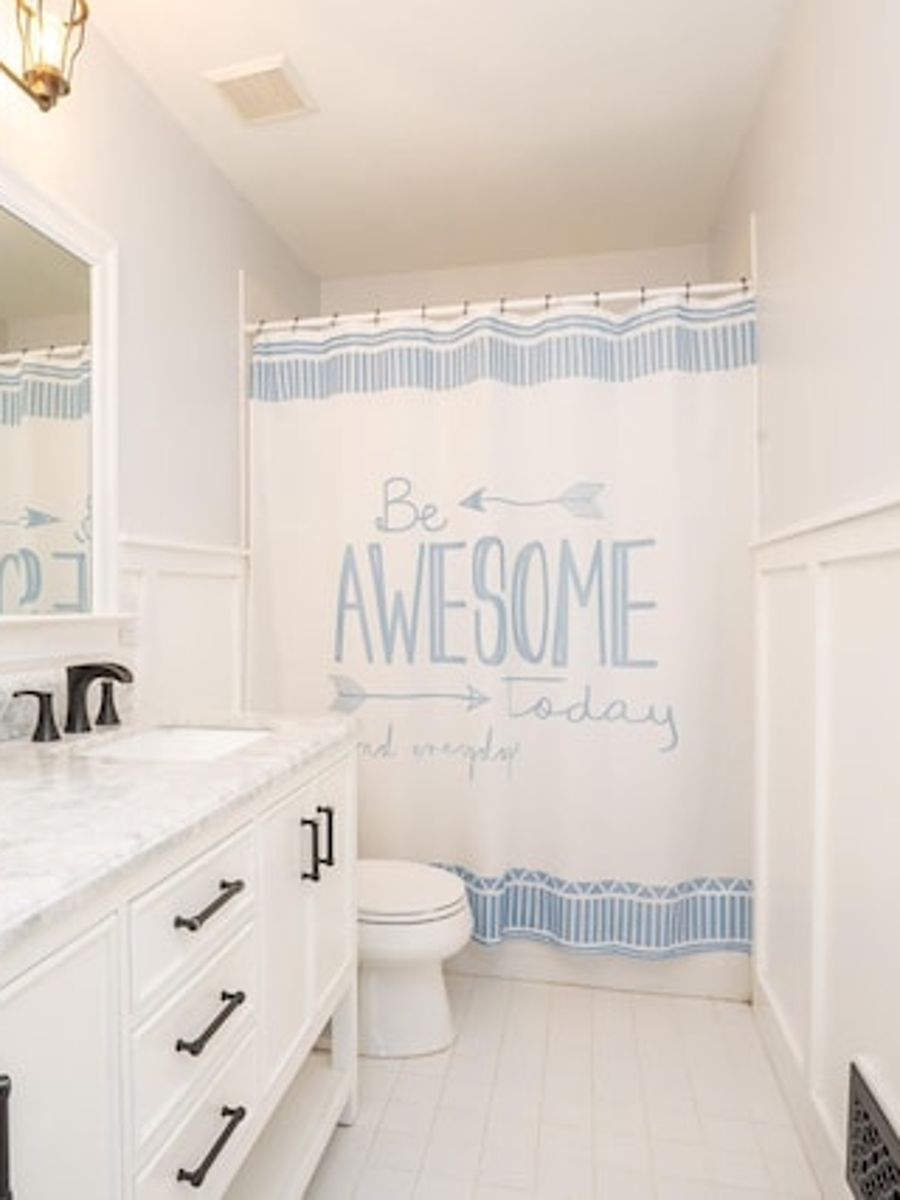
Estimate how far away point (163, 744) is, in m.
1.58
